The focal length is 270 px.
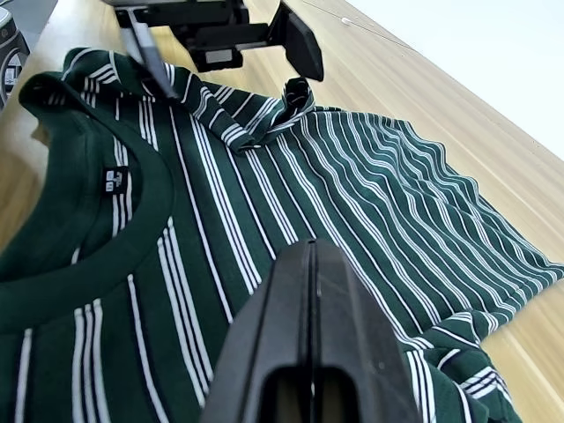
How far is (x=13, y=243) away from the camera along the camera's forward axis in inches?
4.81

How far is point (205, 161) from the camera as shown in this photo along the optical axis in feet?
0.708

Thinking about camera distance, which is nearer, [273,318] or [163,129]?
[273,318]

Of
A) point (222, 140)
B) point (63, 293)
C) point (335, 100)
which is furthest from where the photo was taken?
point (335, 100)

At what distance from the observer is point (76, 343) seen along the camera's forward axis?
112 millimetres

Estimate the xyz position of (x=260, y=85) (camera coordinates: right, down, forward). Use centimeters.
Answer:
(-3.5, -18.0, 34.4)

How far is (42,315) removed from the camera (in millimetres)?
112

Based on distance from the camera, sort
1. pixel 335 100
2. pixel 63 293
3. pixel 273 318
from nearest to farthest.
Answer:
1. pixel 273 318
2. pixel 63 293
3. pixel 335 100

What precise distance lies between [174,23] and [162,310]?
22.6 centimetres

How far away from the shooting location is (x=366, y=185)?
275mm

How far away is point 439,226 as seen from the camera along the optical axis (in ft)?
0.921

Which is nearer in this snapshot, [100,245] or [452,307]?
[100,245]

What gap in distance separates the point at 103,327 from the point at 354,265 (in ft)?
0.519

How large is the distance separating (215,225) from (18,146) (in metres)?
0.134

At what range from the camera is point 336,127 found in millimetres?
327

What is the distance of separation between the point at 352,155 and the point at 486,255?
0.174m

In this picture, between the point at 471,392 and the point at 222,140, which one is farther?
the point at 222,140

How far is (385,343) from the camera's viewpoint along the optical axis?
0.197 ft

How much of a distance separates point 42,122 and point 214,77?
0.629 feet

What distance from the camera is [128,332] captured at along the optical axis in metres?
0.123

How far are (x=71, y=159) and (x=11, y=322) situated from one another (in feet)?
0.319

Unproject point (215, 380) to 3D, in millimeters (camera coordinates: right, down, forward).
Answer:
(-16, 35, 60)

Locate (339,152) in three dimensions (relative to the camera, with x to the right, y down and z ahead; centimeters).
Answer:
(5.9, -8.4, 30.5)
